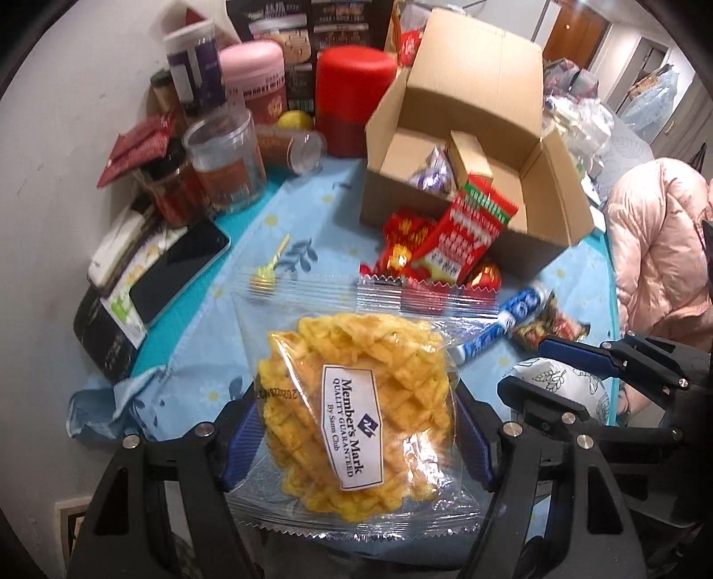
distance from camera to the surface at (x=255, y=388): 9 cm
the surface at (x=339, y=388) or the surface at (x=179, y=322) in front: the surface at (x=339, y=388)
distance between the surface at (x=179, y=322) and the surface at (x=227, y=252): 10 cm
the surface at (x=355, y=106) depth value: 27 cm
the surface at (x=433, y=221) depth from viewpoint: 25 cm
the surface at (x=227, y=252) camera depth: 28 cm
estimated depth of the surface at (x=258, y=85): 26 cm
